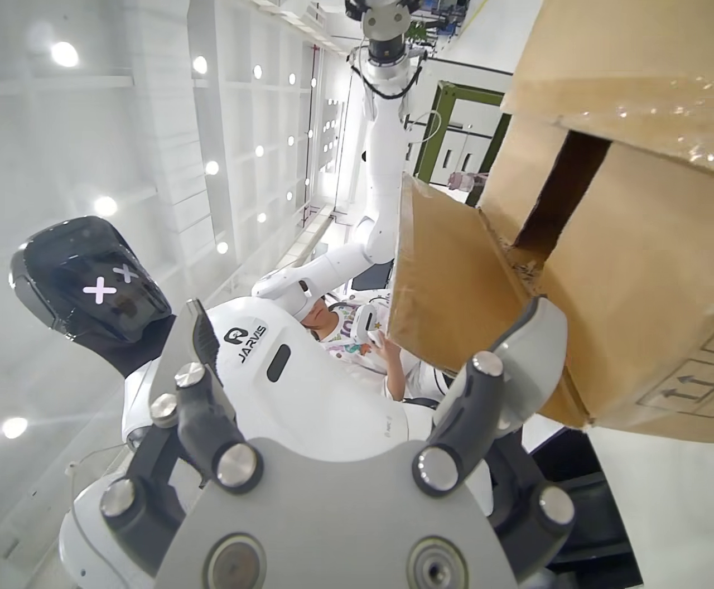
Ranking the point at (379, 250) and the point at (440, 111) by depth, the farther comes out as the point at (440, 111).
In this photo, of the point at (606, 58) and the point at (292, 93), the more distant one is the point at (292, 93).
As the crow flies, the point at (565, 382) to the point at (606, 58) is 0.198 m.
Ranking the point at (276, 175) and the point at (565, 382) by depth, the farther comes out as the point at (276, 175).
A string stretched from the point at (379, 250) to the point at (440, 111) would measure 0.649 m.
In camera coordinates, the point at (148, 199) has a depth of 4.100 m.
